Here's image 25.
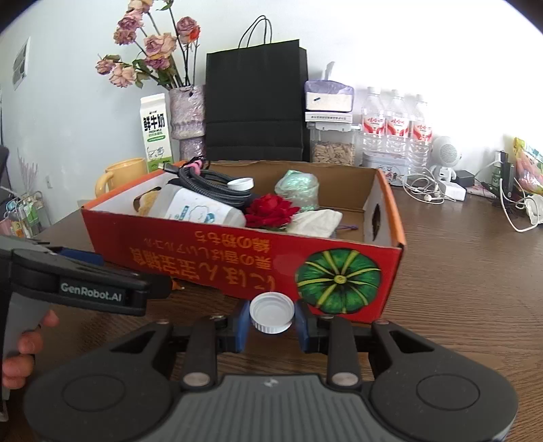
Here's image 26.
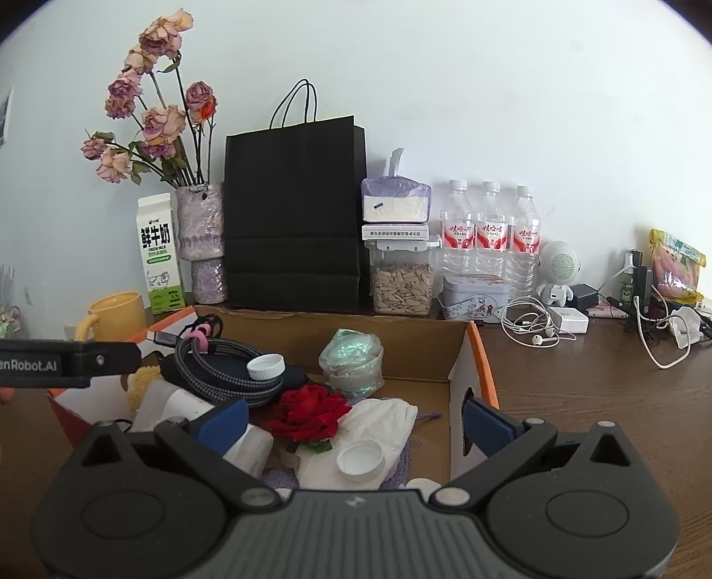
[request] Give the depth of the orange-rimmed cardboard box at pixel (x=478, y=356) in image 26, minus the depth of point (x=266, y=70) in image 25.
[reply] -23.6 centimetres
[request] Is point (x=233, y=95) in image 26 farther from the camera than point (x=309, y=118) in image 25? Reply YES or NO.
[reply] YES
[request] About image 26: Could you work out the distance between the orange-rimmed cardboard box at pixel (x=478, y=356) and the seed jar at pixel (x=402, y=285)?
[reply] around 29.2 centimetres
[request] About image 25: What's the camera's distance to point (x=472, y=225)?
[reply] around 33.6 centimetres
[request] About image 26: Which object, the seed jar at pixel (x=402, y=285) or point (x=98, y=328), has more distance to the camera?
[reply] the seed jar at pixel (x=402, y=285)
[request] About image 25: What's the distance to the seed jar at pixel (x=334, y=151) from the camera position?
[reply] around 52.6 centimetres
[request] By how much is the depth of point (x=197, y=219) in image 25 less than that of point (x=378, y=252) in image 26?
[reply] 30.1 centimetres
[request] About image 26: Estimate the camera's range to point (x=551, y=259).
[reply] around 51.9 centimetres
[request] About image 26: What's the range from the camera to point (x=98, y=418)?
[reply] around 22.3 centimetres
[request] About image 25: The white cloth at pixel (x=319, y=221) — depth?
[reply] around 26.3 centimetres
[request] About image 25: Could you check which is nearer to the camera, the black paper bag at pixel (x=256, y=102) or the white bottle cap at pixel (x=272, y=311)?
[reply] the white bottle cap
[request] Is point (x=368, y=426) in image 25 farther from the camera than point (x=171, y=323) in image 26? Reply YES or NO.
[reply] NO
